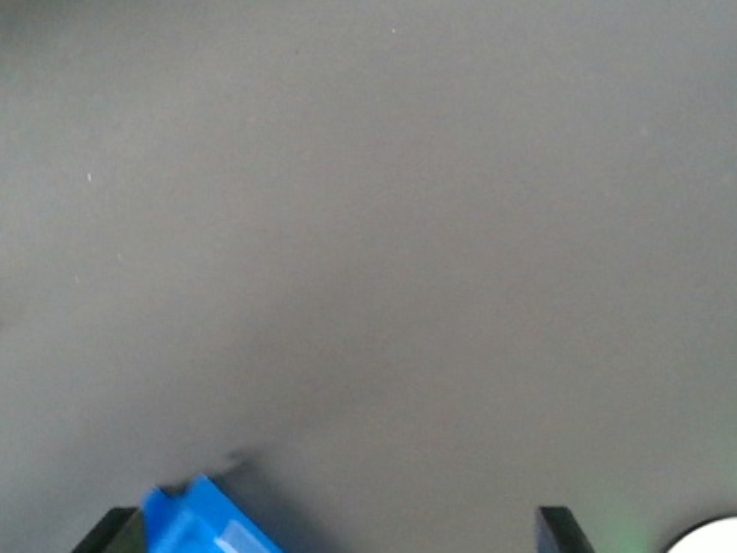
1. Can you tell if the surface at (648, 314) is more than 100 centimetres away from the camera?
Nope
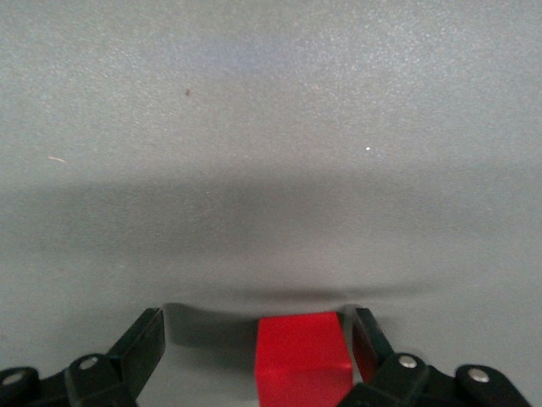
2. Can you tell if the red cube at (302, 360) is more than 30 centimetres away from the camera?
Nope
